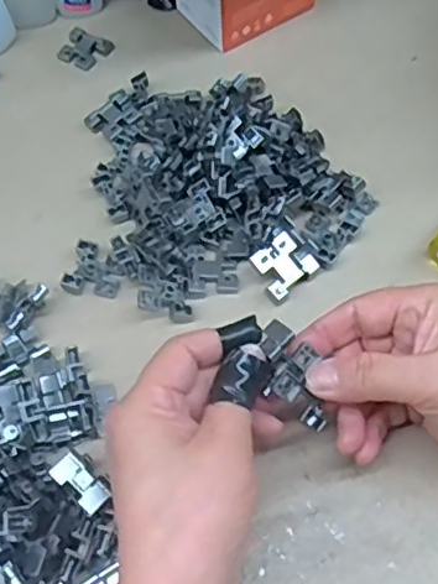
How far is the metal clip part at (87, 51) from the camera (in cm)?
50.7
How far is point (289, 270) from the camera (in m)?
0.39
